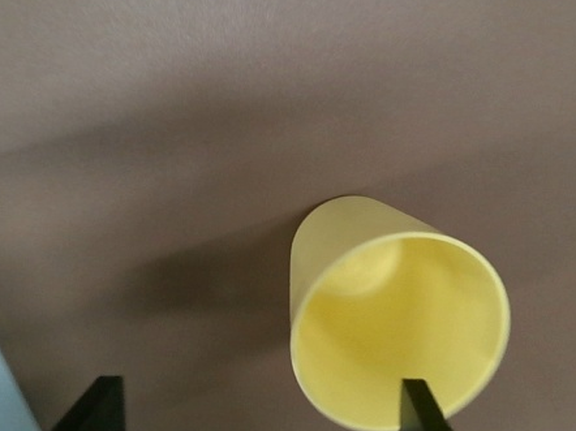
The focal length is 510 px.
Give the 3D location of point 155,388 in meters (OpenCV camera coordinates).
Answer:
(-0.067, 0.088, 0.261)

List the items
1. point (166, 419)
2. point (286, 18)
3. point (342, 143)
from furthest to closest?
point (166, 419)
point (342, 143)
point (286, 18)

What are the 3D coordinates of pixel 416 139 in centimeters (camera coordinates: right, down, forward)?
(6.1, -3.6, 23.7)

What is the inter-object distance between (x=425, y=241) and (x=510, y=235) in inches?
2.46

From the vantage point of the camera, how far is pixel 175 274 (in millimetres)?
243

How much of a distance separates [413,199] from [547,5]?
10.8 cm

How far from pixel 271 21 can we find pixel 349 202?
0.086m

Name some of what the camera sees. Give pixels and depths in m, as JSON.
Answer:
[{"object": "cup", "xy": [396, 318], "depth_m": 0.236}]

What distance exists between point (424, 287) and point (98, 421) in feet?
0.486

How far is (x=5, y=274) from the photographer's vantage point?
232 millimetres

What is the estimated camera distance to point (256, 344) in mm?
260

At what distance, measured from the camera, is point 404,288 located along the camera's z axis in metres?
0.242

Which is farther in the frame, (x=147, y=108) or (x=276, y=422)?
(x=276, y=422)

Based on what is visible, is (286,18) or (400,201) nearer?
(286,18)

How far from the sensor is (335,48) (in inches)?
8.64

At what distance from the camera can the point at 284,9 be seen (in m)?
0.212

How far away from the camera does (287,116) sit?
0.226 m

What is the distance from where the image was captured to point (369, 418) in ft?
0.620
